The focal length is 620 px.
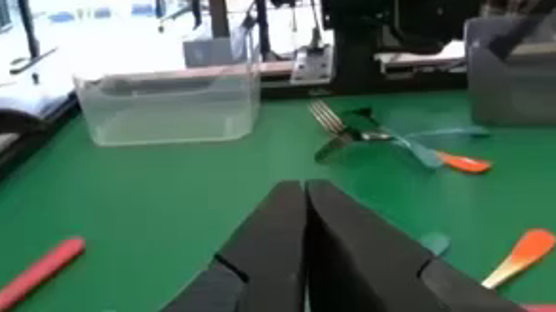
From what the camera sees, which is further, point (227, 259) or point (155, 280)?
point (155, 280)

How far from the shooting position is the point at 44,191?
1.918ft

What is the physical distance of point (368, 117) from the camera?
2.230 ft

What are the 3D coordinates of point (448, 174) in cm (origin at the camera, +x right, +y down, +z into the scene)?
(14.5, 1.4, 54.4)

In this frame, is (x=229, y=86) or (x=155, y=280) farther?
(x=229, y=86)

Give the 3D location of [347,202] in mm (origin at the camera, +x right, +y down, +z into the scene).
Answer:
(10, 7, 97)

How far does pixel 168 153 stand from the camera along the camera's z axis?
0.64 metres

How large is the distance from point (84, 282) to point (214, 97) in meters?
0.27

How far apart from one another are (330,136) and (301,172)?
0.285 ft

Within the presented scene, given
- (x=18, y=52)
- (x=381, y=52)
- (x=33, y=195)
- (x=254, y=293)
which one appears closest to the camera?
(x=254, y=293)

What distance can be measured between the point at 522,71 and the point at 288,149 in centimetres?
23.6

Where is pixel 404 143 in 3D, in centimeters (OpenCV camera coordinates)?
(12.1, -1.3, 60.5)

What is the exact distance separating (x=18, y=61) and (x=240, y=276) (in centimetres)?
456.9

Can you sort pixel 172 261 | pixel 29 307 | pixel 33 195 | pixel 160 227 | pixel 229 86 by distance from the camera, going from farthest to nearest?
pixel 229 86 → pixel 33 195 → pixel 160 227 → pixel 172 261 → pixel 29 307

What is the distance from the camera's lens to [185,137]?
665mm

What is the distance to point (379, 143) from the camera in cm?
61.4

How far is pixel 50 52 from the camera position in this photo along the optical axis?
408.1 cm

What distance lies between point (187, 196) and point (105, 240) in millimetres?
87

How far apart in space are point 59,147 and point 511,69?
0.48 m

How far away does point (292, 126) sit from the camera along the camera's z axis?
68.1 centimetres

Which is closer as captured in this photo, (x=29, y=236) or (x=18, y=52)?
(x=29, y=236)

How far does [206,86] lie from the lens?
2.175 ft

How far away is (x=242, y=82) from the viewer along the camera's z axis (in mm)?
646
